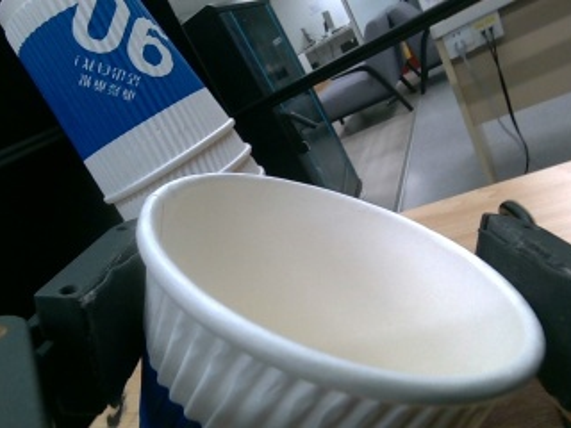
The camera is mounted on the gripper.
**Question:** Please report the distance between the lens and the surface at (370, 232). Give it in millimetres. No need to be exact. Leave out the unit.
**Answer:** 98

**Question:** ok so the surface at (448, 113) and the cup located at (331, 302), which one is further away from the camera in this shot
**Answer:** surface at (448, 113)

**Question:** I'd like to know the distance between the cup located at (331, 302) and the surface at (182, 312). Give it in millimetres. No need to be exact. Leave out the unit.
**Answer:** 49

